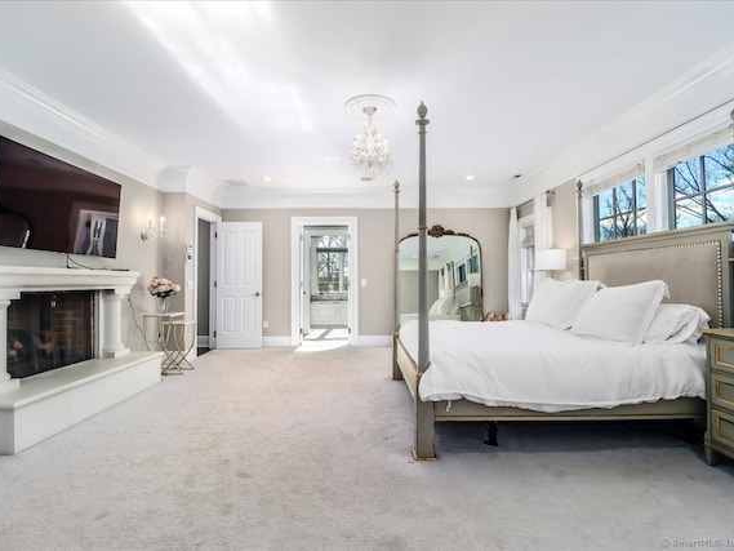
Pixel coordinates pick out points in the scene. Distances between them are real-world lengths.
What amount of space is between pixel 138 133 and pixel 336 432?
3.40m

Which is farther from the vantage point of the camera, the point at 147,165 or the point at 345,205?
the point at 345,205

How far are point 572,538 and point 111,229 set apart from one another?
173 inches

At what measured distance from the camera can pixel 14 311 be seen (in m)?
2.93

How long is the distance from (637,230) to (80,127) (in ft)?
17.2

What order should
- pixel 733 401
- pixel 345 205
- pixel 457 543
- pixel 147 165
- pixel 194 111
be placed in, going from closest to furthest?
1. pixel 457 543
2. pixel 733 401
3. pixel 194 111
4. pixel 147 165
5. pixel 345 205

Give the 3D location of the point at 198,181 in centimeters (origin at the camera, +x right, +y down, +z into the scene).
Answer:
(-235, -131, 532)

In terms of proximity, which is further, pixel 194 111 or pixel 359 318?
pixel 359 318

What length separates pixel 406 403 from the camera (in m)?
3.31

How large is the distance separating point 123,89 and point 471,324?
3572 mm

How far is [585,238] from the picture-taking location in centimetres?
436

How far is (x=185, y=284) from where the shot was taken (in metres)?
5.08

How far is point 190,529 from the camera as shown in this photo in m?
1.65

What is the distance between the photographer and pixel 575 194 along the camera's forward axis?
447 cm

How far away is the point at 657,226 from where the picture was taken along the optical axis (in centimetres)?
330

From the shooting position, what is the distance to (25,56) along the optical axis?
2465 millimetres

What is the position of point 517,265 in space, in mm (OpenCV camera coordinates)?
(2374, -163, 6087)

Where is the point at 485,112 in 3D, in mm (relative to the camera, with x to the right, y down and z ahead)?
(1035, -1420, 3374)

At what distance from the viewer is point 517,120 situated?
11.7 ft

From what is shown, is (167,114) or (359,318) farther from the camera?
(359,318)

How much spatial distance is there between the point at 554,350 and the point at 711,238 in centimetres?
137

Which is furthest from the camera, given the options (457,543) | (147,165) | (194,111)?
(147,165)

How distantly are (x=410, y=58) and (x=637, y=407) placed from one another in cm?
260
